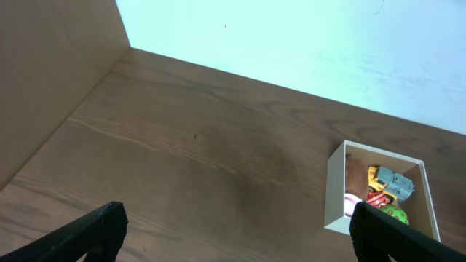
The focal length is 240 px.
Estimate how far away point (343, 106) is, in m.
0.759
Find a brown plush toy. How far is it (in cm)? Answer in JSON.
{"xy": [357, 186], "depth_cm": 53.2}
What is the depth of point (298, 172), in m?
0.619
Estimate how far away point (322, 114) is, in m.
0.734
